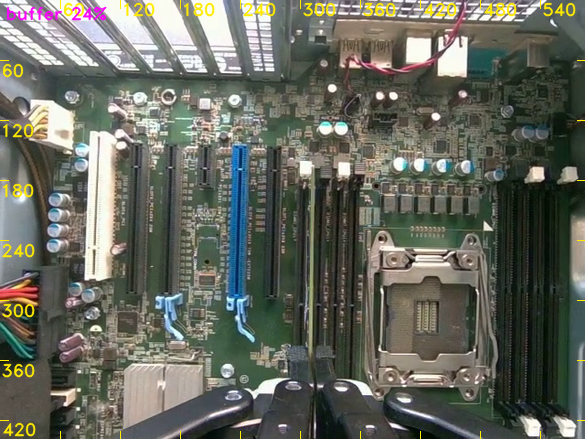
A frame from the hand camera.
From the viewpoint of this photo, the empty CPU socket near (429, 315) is 22 centimeters away.
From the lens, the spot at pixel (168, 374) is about 21 centimeters away.
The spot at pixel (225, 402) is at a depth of 9 centimeters.
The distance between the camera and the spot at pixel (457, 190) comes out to 22 centimeters.
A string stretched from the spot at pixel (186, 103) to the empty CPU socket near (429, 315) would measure 20 centimeters.
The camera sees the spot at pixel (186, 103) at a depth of 22 centimeters.
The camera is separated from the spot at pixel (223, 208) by 22 centimeters.
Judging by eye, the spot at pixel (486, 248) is 22 centimeters from the camera.
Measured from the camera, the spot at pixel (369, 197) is 22 centimeters away.
